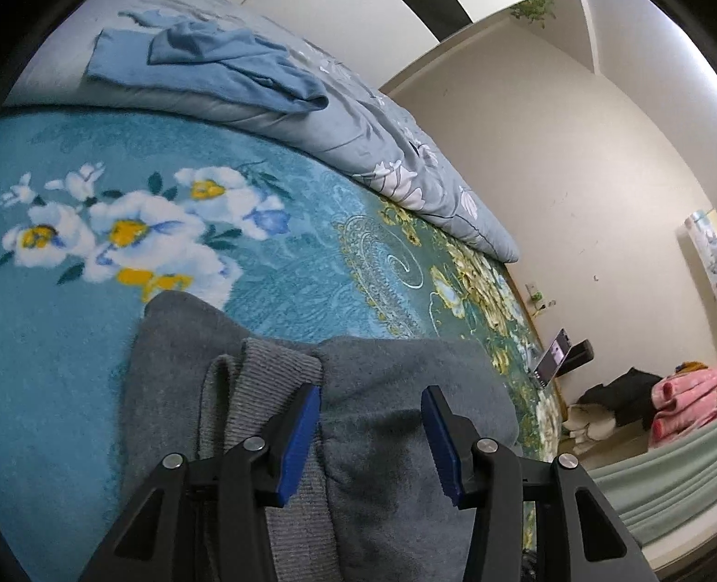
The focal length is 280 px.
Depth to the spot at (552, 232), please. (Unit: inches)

68.0

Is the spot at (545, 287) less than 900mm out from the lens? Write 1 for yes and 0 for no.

0

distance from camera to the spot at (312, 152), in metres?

0.308

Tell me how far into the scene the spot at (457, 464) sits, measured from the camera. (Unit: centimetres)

6.4

